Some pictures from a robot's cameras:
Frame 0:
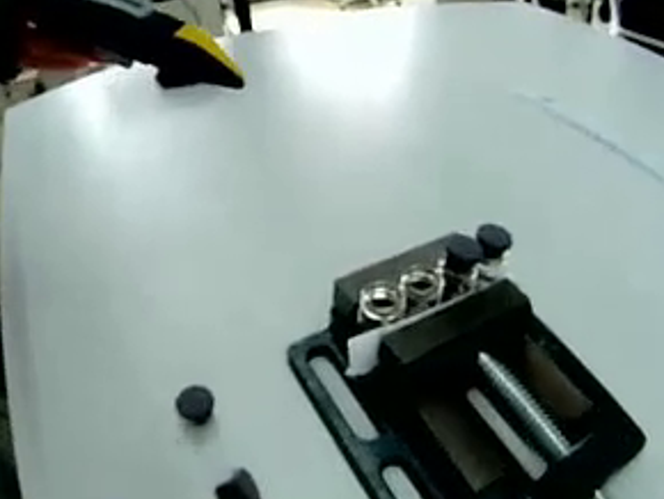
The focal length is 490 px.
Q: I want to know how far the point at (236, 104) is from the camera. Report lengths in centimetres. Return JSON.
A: {"estimate_cm": 52.5}
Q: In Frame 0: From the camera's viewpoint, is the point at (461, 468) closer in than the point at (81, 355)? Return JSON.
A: {"estimate": true}
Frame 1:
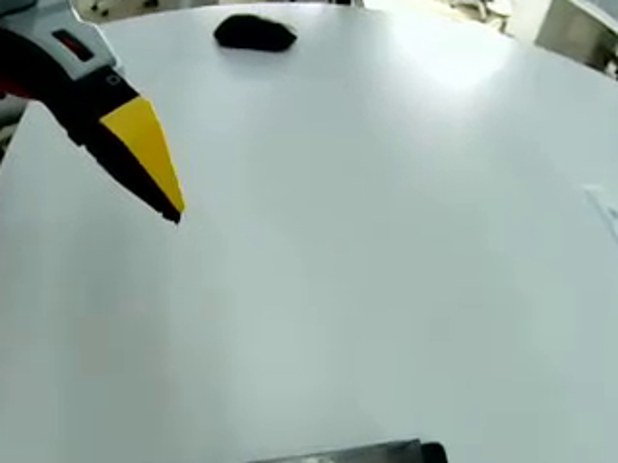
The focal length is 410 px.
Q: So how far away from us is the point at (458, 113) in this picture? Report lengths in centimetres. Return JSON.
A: {"estimate_cm": 41.7}
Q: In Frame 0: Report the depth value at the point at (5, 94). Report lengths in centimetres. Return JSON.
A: {"estimate_cm": 301.8}
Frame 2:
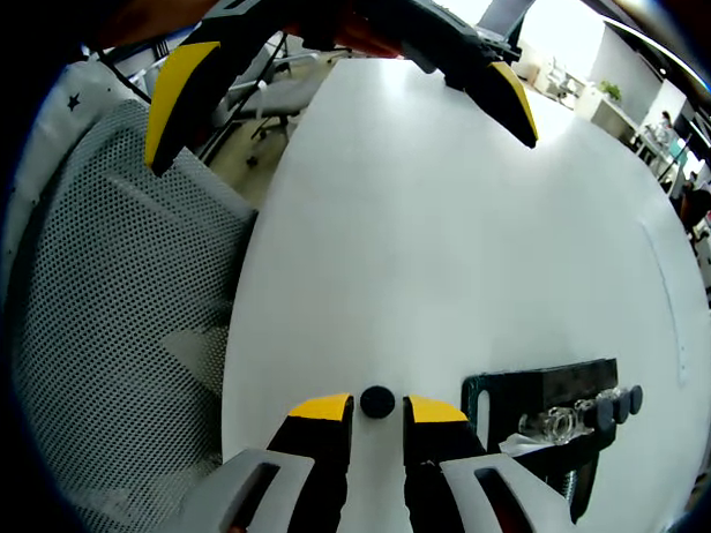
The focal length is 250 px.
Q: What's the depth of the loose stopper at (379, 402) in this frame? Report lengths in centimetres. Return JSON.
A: {"estimate_cm": 11.4}
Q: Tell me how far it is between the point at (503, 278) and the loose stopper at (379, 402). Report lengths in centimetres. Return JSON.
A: {"estimate_cm": 12.6}
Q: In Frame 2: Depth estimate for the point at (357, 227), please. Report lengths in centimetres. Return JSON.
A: {"estimate_cm": 18.4}
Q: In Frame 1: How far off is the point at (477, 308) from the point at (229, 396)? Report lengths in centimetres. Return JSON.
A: {"estimate_cm": 16.6}
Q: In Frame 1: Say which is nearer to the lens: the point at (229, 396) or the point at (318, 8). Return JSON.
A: {"estimate": "point at (229, 396)"}
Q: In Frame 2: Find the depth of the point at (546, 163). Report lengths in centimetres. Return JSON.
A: {"estimate_cm": 23.3}
